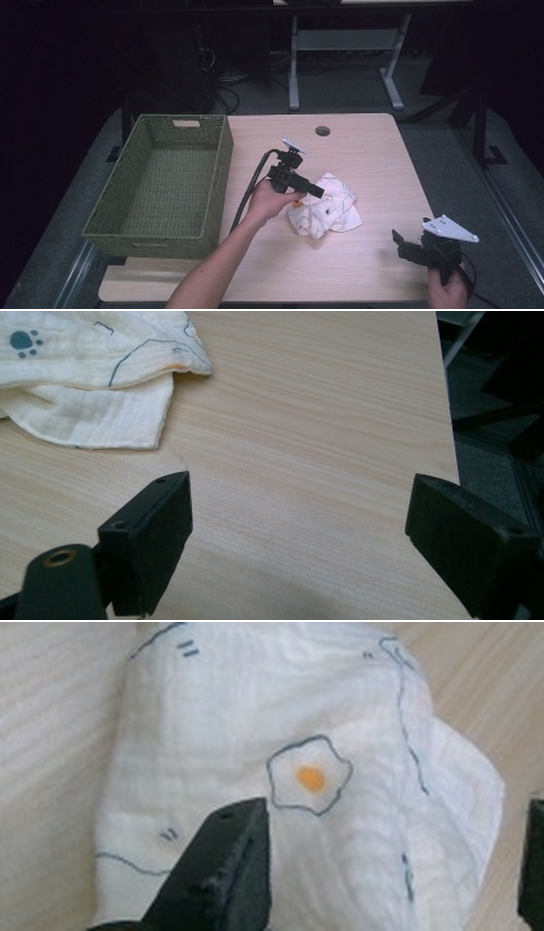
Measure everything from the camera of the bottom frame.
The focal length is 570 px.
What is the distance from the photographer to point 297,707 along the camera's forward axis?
6.94 inches

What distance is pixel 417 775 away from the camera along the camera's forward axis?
0.637 feet

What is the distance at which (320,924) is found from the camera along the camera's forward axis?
139 millimetres

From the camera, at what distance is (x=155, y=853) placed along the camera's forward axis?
0.152 m

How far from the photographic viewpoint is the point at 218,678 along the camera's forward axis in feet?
0.528

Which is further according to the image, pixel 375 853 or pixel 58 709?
pixel 58 709

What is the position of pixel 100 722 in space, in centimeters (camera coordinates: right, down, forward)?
(-5.1, -1.6, 18.1)

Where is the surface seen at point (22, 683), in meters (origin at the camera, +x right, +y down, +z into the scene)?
(-0.071, -0.026, 0.175)

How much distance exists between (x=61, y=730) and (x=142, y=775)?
0.124ft

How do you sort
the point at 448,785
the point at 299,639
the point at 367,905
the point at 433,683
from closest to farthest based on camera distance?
the point at 367,905 → the point at 299,639 → the point at 448,785 → the point at 433,683

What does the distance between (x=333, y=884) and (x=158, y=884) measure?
0.045 meters

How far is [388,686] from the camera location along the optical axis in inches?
7.56

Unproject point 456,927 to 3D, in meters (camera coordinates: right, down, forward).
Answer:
(0.059, 0.048, 0.173)

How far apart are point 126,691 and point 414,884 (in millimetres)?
102

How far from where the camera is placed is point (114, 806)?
0.498 ft

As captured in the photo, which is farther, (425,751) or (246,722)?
(425,751)

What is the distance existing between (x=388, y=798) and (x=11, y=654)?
11.7cm

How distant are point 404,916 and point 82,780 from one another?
0.327 feet

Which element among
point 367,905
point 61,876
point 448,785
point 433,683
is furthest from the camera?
point 433,683

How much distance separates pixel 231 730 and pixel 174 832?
0.032 meters

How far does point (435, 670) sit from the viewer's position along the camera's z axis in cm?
24.9

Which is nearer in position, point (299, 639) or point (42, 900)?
point (42, 900)

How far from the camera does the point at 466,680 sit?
0.838 feet
